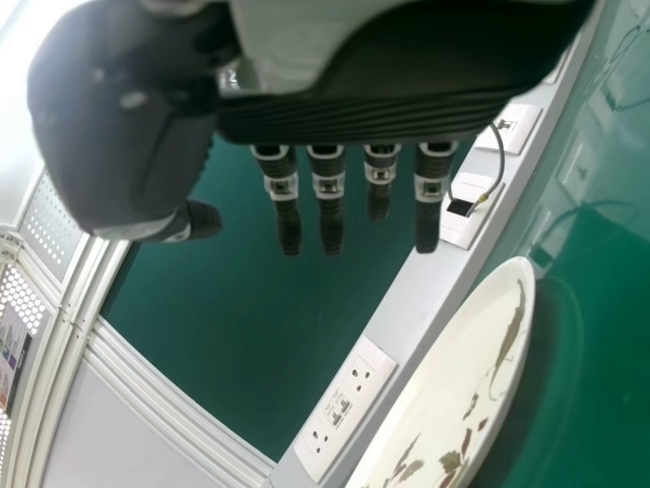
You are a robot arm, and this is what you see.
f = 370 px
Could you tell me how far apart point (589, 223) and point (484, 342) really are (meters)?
0.128 meters

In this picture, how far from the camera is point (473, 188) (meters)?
0.569 meters

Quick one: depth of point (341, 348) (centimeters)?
66.8 centimeters

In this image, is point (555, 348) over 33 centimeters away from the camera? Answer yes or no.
No

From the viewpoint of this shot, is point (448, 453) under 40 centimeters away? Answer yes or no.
Yes

